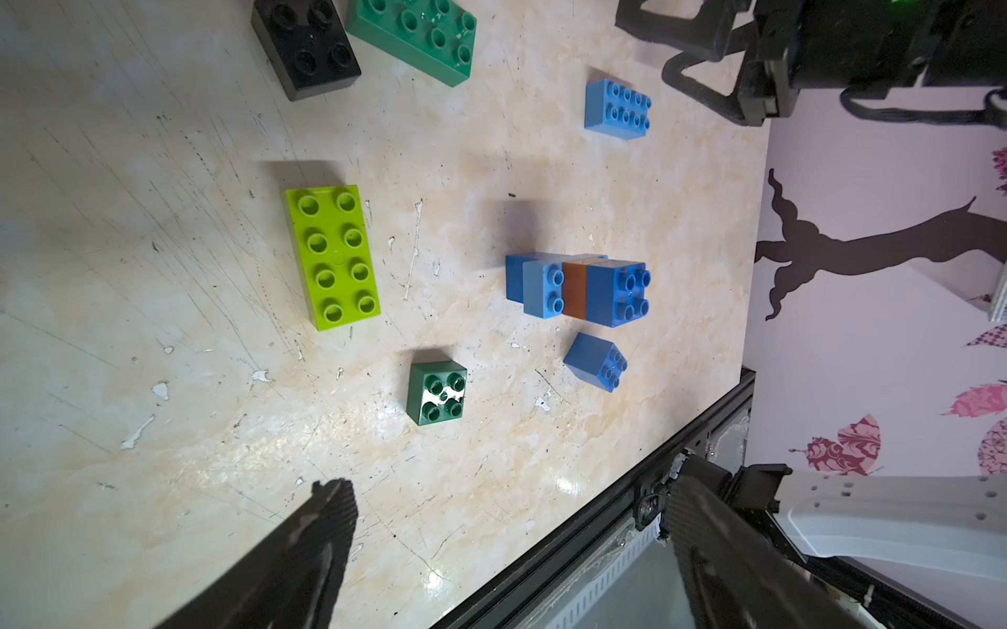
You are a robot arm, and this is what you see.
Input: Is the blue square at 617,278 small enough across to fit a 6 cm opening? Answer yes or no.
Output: Yes.
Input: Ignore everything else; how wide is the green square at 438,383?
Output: About 3.5 cm.
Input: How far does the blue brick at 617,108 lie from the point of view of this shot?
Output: Its depth is about 28.7 cm.
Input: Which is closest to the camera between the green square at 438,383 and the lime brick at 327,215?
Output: The lime brick sits closer.
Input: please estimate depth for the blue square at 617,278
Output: Roughly 19.2 cm.
